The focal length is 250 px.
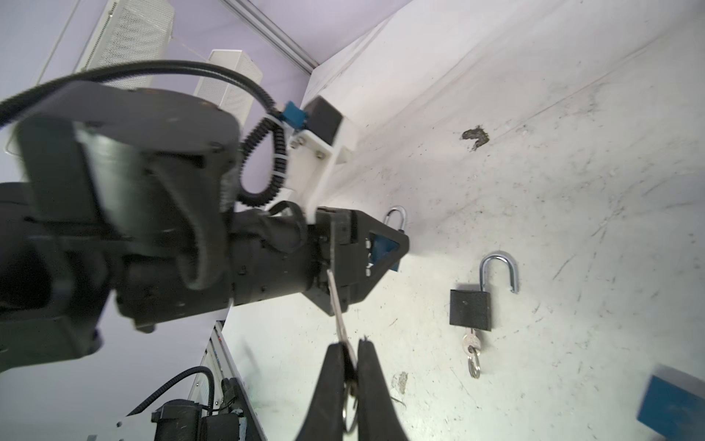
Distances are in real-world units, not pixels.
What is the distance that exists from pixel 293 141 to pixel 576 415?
9.93 inches

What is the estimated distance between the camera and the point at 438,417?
20.8 centimetres

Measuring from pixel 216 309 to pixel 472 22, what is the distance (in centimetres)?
40.7

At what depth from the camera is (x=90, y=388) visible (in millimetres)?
527

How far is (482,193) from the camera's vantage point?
24.0 cm

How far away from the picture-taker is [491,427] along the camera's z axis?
181 mm

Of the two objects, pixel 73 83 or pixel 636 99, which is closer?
pixel 73 83

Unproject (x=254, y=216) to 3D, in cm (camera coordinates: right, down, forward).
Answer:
(-6.2, 0.2, 16.3)

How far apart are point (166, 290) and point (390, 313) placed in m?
0.213

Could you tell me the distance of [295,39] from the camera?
67.6cm

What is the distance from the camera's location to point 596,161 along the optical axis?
184 mm

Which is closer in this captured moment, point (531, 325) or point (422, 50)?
point (531, 325)

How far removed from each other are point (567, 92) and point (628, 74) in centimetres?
3.4

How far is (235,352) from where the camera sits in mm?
522

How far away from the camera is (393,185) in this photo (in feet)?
1.089

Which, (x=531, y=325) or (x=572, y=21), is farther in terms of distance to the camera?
(x=572, y=21)

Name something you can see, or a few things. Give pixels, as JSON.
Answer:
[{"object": "slim silver key", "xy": [335, 302]}]

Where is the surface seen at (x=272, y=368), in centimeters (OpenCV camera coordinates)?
(-12.5, 24.0, 40.7)
